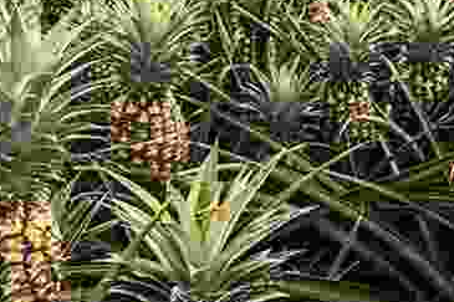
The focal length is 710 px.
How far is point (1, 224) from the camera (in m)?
0.636
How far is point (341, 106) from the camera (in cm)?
96.0
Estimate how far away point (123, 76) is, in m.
0.891
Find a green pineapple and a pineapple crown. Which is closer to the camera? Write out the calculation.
Green pineapple: pixel (152, 68), depth ≈ 88.7 cm
Pineapple crown: pixel (10, 95), depth ≈ 62.6 cm
Compare the depths: 62.6 < 88.7
Closer to the camera: pineapple crown
